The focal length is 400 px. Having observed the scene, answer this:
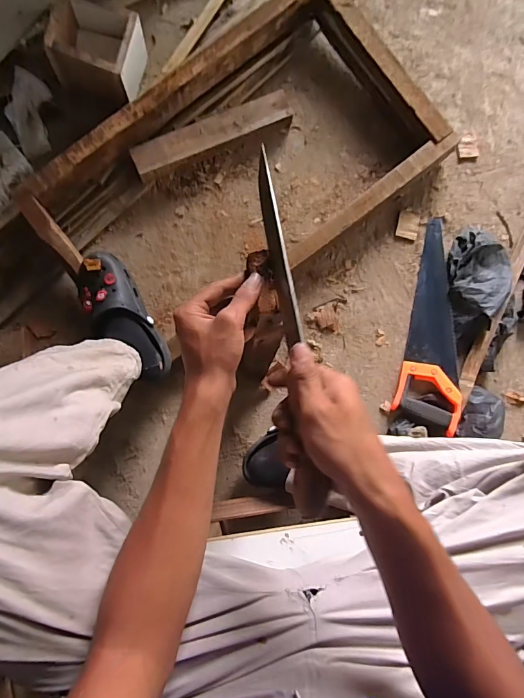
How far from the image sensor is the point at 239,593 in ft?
1.325

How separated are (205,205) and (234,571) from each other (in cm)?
73.4

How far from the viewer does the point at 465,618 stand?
0.288 metres

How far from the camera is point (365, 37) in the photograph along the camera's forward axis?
0.877 m

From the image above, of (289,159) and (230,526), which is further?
(289,159)

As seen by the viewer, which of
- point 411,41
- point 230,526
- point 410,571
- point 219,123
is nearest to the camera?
point 410,571

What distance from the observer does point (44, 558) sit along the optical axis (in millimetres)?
318

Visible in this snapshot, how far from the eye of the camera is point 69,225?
2.817 ft

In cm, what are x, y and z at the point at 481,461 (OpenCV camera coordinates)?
(29.9, 15.8, 54.1)

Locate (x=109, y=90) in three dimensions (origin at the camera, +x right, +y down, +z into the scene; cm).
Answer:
(-31.4, -51.6, 86.6)

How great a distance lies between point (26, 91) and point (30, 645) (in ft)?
3.466

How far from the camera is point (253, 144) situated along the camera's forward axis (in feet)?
2.982

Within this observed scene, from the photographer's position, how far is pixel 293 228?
2.868 ft

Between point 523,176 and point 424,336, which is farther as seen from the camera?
point 523,176

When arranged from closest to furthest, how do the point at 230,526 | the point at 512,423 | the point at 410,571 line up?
the point at 410,571 < the point at 230,526 < the point at 512,423

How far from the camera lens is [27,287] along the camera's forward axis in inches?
33.38

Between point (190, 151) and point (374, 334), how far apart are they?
0.519 m

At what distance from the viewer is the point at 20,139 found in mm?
909

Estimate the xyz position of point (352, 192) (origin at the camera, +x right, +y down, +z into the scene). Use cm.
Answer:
(18.7, -31.8, 89.4)

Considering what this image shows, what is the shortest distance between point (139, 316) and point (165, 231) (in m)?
0.266

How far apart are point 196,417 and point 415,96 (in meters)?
0.818

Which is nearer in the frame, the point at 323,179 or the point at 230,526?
the point at 230,526

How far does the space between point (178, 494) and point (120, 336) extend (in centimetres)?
40.0
